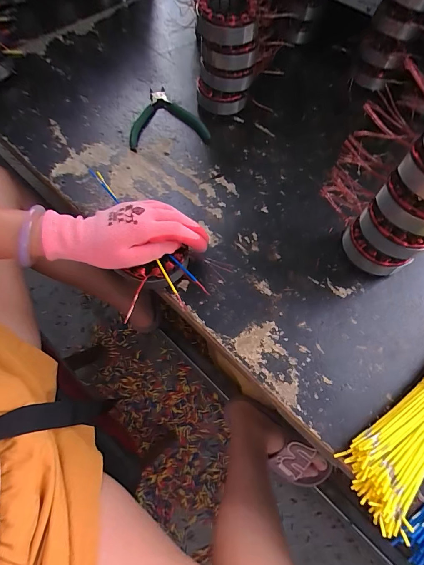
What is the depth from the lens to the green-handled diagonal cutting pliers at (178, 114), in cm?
52.7
